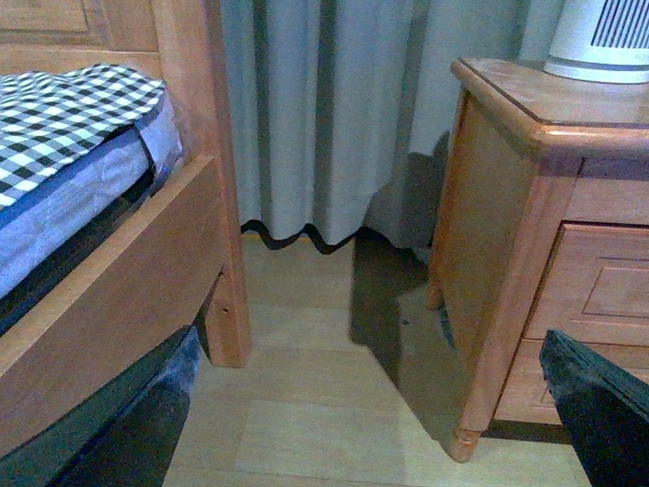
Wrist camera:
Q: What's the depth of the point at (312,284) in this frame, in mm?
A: approximately 986 millimetres
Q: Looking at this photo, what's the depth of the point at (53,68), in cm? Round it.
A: approximately 51 centimetres
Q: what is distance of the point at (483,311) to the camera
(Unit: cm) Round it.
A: approximately 49 centimetres
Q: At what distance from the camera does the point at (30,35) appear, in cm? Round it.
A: approximately 50 centimetres
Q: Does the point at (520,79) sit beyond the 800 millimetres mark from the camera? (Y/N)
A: N
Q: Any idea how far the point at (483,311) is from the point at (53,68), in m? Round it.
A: approximately 0.58 metres
